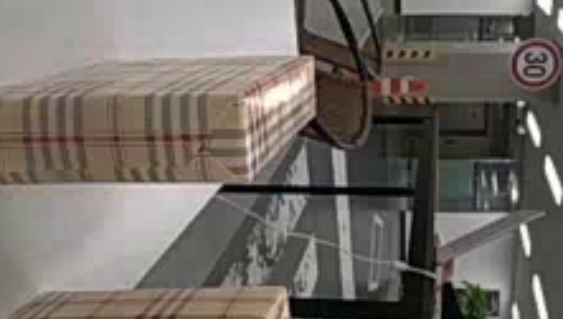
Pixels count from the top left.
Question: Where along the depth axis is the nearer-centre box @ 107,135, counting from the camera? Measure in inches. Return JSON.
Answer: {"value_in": 9.0}

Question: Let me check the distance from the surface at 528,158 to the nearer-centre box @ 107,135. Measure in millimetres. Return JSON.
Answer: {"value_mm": 11069}

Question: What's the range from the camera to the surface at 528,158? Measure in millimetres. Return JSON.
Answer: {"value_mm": 10151}

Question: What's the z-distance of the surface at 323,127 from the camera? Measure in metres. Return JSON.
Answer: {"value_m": 1.334}

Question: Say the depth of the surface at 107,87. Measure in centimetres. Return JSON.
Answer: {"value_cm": 24.3}

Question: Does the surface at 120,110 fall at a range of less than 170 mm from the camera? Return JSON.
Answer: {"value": false}

